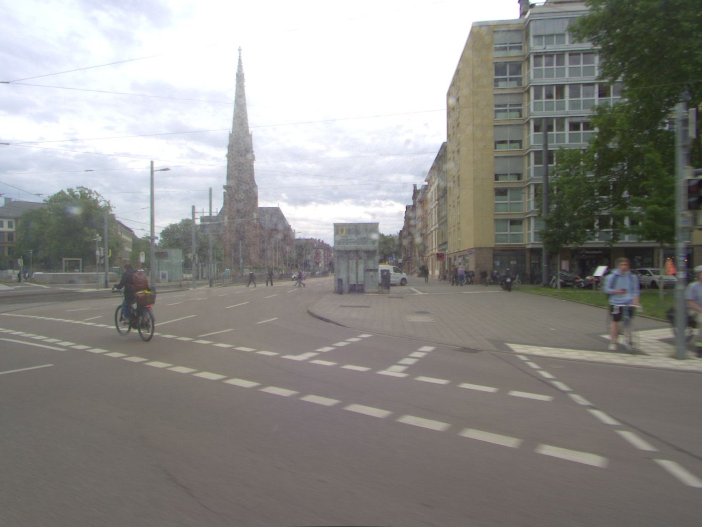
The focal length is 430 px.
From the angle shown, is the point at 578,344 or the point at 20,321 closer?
the point at 578,344

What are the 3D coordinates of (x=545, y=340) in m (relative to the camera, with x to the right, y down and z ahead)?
(4.50, 1.70, 10.08)

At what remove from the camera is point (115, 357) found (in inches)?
298

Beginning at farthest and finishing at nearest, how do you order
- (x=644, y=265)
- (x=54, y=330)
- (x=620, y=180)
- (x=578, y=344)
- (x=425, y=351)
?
(x=644, y=265) > (x=620, y=180) > (x=54, y=330) > (x=578, y=344) > (x=425, y=351)

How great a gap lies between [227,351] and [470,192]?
3587 centimetres

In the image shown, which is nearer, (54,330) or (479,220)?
(54,330)

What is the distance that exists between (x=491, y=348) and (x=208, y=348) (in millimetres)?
5909

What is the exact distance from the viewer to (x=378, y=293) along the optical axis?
89.0 ft

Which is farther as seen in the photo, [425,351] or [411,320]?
[411,320]

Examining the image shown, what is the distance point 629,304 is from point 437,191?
58935 mm

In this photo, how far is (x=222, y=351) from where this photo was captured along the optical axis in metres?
8.32

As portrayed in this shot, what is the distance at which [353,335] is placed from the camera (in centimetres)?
1082

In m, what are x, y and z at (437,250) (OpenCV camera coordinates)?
(13.16, -1.97, 65.87)

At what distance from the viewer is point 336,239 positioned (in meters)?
27.2

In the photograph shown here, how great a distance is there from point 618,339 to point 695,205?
2.80m

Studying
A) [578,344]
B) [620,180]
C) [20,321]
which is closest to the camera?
[578,344]

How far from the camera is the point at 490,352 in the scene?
29.4 ft

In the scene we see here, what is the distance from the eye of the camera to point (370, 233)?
89.2 ft

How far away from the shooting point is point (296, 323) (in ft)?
42.8

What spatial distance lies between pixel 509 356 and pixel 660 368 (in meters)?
2.42

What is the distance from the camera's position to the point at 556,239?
83.8 feet

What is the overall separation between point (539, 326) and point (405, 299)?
10898 mm

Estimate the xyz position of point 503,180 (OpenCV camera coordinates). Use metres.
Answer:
(13.77, -7.21, 39.49)
